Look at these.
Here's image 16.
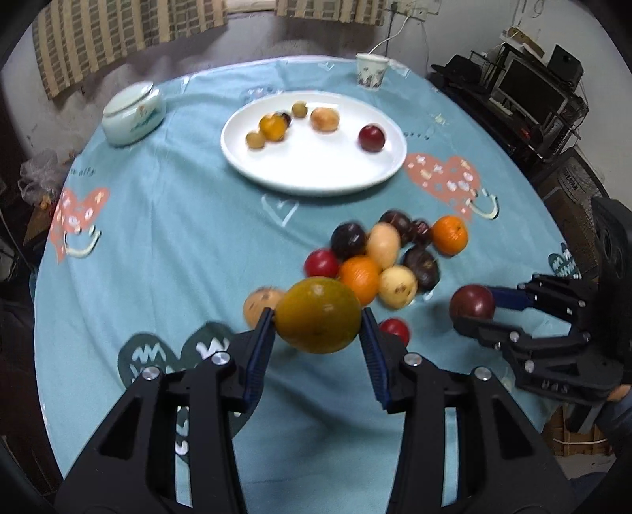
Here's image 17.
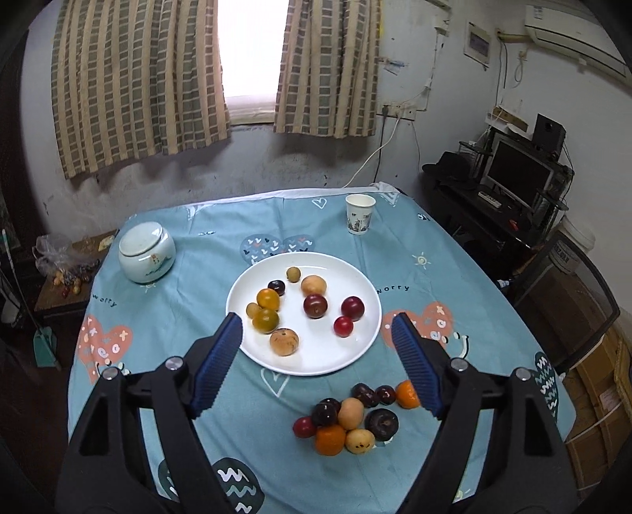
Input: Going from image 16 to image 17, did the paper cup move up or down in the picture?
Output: down
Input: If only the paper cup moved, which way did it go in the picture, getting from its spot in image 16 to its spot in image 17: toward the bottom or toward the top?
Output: toward the bottom
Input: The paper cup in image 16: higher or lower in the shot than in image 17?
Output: higher
